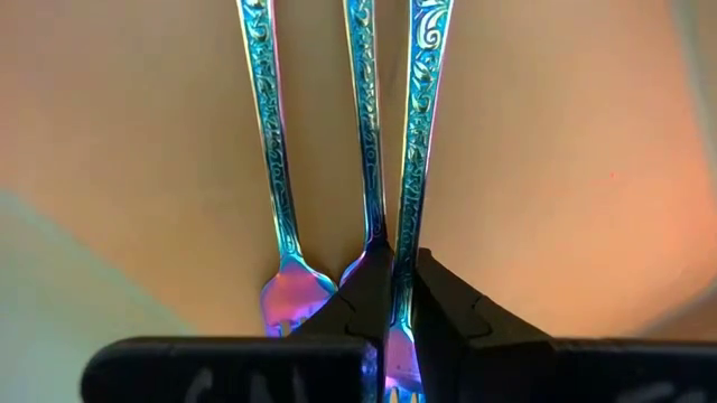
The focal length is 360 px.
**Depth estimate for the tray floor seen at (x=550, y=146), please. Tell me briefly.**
About 9.2 cm.

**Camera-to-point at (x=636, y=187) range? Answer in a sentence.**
That's 10.1 cm.

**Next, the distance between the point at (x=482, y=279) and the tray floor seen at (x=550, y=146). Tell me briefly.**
roughly 4.3 cm

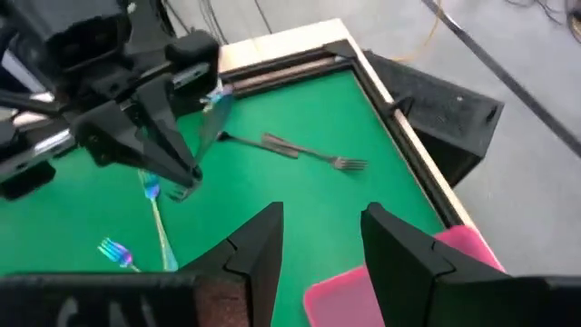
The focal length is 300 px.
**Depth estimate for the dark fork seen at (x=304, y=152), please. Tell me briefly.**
About 54.9 cm.

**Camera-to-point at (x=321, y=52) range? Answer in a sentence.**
That's 65.4 cm.

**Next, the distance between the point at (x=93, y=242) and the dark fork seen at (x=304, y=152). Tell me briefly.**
roughly 38.5 cm

